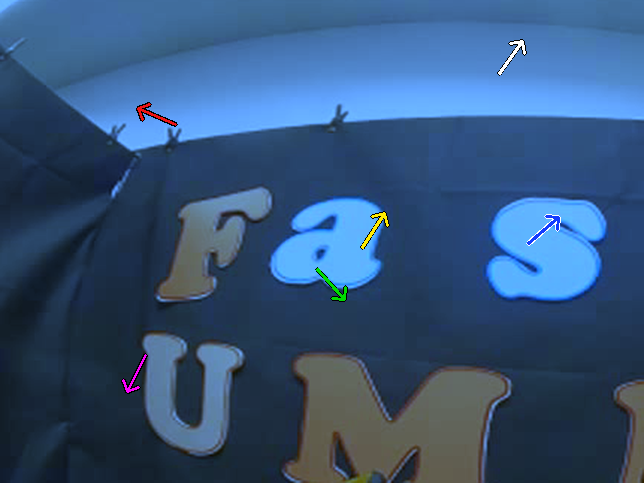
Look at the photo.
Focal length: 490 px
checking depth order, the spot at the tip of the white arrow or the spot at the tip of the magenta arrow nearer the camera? the spot at the tip of the magenta arrow
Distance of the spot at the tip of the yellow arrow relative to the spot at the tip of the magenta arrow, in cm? 71.9 cm
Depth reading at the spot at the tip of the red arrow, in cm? 302.0 cm
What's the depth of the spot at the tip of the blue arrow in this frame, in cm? 79.2 cm
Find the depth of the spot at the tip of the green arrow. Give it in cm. 87.4 cm
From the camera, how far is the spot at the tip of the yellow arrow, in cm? 94.3 cm
